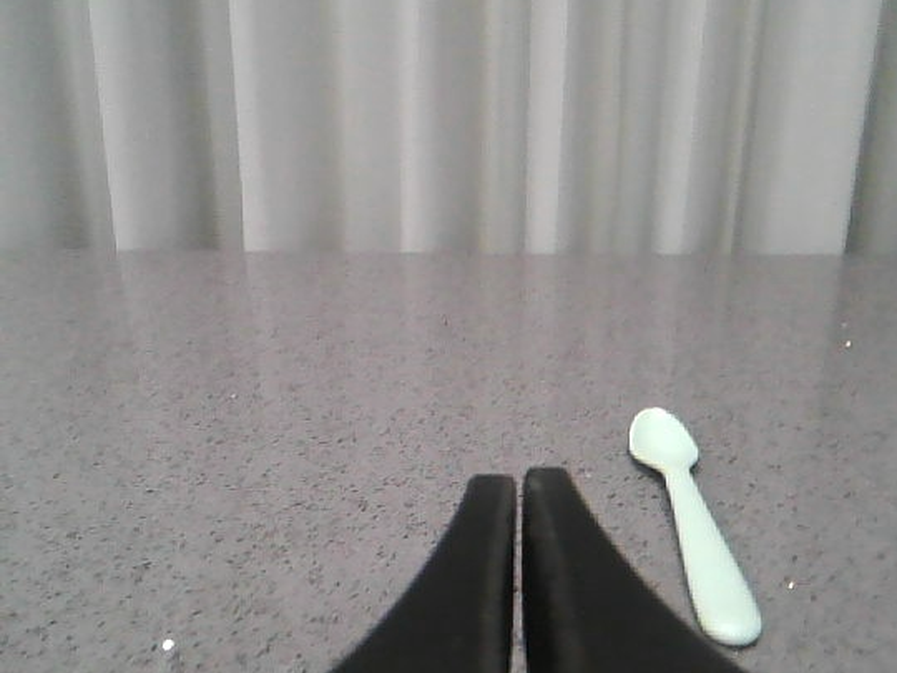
Prompt: I'm aiming for the spoon: left or right from here?
Response: Right.

Prompt: Along the gripper's forward direction, how far do the fingertips have left to the spoon?
Response: ~24.7cm.

